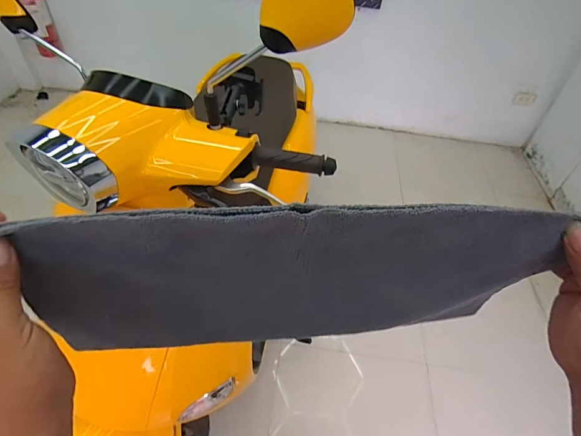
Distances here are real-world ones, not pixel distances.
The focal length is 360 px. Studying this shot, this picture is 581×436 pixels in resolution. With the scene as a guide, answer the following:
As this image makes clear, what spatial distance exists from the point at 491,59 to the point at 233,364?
2.252 m

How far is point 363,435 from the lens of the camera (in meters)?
1.258

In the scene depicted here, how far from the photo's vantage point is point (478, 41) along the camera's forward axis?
6.786 ft

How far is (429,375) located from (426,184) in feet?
4.389

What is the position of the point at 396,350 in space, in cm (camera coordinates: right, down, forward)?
(41.8, 52.4, 143.4)

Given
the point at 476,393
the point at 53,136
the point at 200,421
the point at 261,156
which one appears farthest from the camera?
the point at 476,393

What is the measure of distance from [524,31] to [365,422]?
6.827 ft

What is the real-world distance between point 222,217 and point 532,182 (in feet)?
8.360

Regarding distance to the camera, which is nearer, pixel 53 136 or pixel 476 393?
pixel 53 136

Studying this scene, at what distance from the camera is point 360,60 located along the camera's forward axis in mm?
2248

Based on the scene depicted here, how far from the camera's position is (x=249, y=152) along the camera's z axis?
22.76 inches

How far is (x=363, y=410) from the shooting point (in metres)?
1.307

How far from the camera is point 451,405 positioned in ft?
4.328

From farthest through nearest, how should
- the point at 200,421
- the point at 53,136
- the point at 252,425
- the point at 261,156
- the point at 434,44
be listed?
the point at 434,44 → the point at 252,425 → the point at 200,421 → the point at 261,156 → the point at 53,136

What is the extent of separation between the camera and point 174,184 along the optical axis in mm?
576

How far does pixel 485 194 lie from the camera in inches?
90.79

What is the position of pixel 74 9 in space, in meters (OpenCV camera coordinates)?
(-1.339, -1.289, 2.263)

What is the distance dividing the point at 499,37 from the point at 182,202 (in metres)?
2.182

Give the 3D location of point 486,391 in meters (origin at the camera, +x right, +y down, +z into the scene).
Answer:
(0.707, 0.628, 1.308)

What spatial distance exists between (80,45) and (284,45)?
8.372 ft

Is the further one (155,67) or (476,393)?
(155,67)

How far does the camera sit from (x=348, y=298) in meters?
0.324

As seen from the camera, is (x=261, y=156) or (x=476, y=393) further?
(x=476, y=393)
